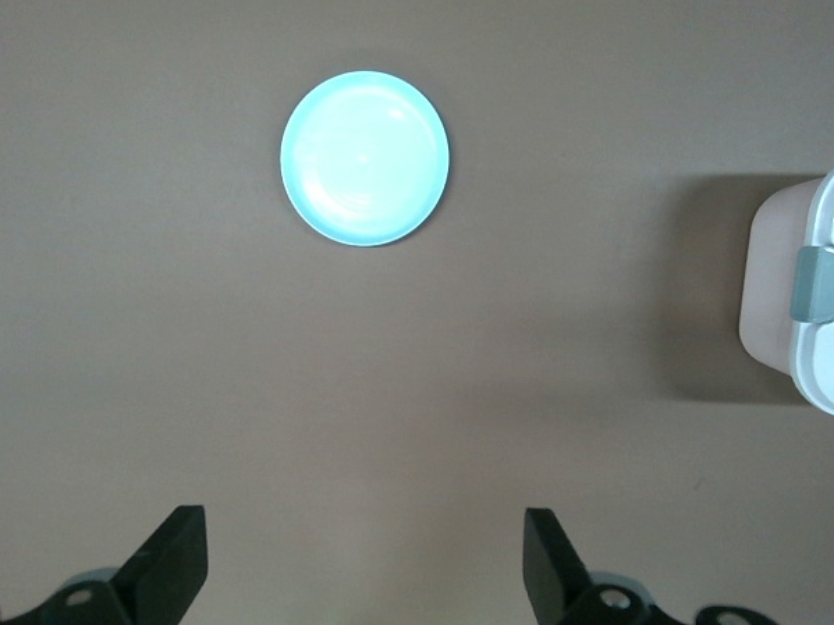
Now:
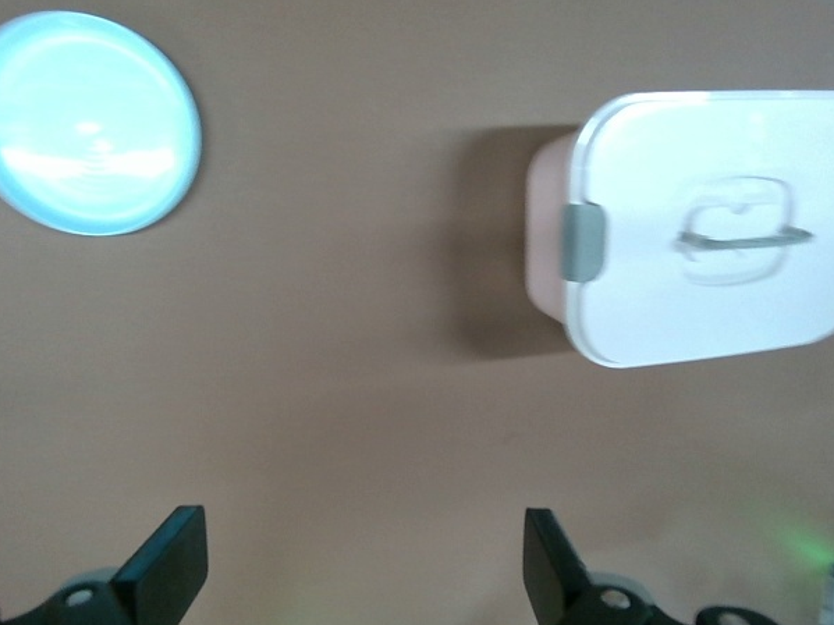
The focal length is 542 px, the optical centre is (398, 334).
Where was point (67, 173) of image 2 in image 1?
[342, 194]
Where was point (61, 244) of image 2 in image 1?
[327, 250]
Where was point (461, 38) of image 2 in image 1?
[696, 91]
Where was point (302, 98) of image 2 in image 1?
[540, 141]
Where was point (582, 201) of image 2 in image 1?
[824, 243]
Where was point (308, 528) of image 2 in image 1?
[487, 535]
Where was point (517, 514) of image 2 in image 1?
[701, 569]
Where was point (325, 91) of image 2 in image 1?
[561, 136]
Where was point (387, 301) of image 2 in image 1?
[593, 329]
